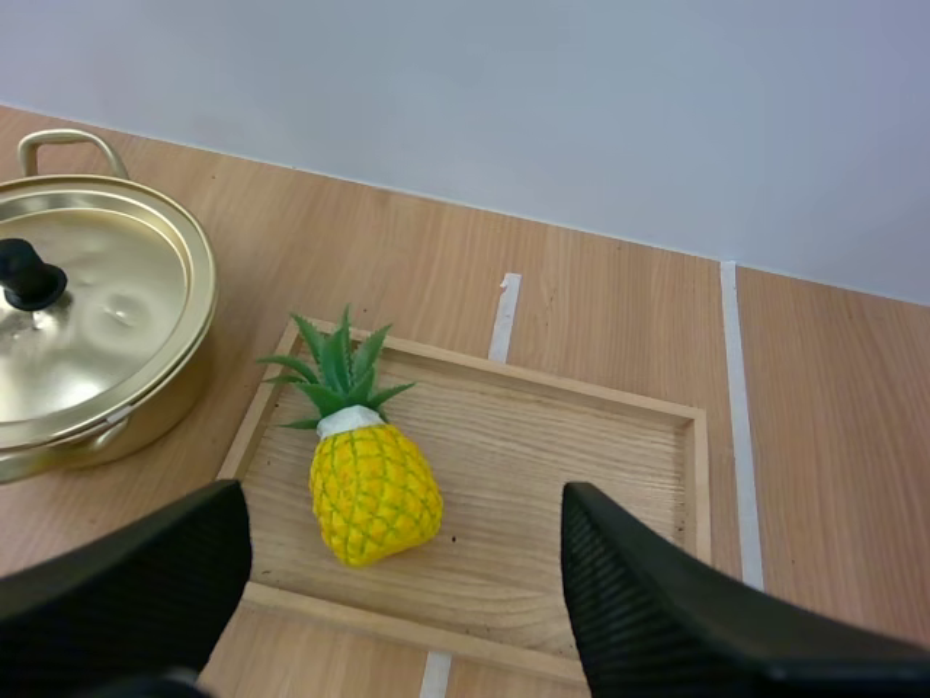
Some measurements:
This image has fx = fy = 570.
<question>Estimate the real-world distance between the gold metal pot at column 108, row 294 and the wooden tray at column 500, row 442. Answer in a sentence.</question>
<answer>The straight-line distance between the gold metal pot at column 108, row 294 and the wooden tray at column 500, row 442 is 224 millimeters.</answer>
